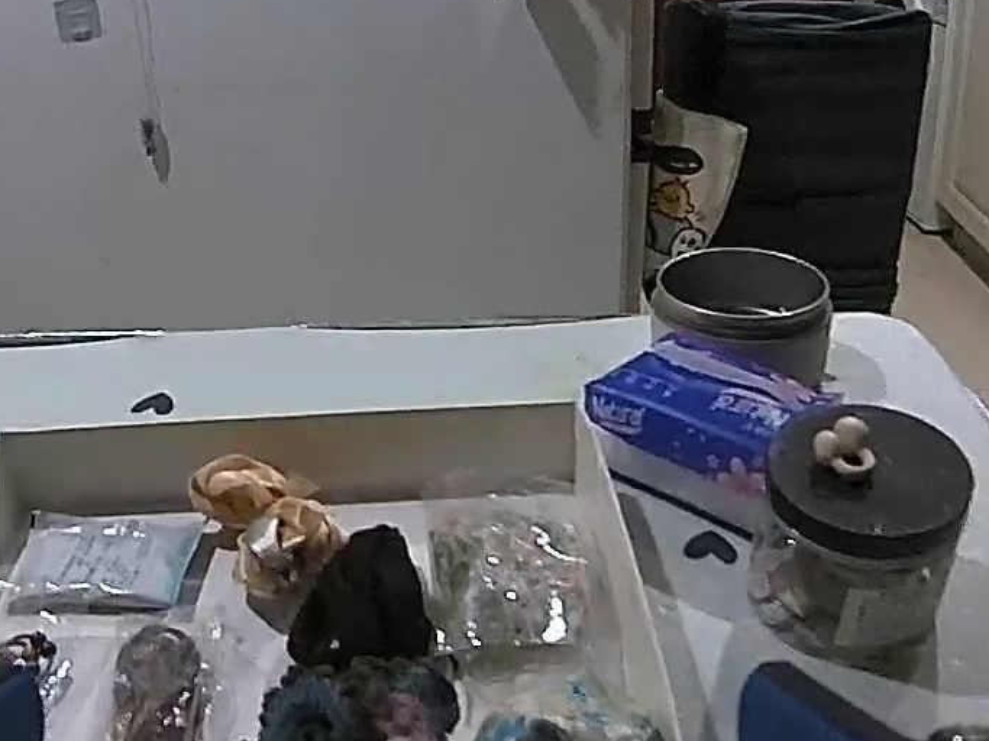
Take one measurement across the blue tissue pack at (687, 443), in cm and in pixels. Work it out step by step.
Real size ≈ 8.4 cm
Endpoints: (665, 495), (727, 353)
Size in the image = √((727 − 665)² + (495 − 353)²) = 155 px
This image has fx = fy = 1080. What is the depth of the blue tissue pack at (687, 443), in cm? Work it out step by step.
Distance from the camera = focal length × real size ÷ size in the image = 1080 × 8.4 ÷ 155 = 58.5 cm
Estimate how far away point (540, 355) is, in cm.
70.7
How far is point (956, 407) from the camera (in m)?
0.62
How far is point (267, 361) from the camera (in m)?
0.72
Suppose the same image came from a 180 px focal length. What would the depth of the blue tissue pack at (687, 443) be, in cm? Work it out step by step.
Distance from the camera = focal length × real size ÷ size in the image = 180 × 8.4 ÷ 155 = 9.8 cm
